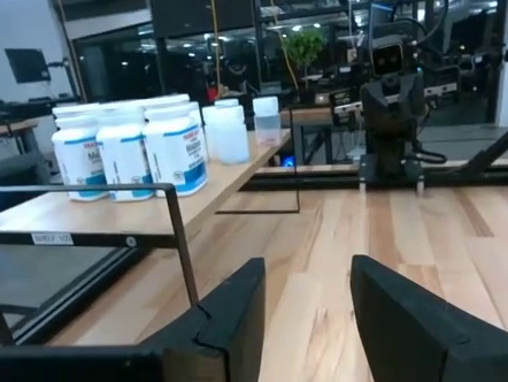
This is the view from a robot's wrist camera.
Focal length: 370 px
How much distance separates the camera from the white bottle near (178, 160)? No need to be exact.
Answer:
I'd estimate 12 inches.
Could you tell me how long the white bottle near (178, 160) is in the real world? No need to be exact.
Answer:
Around 3 inches long.
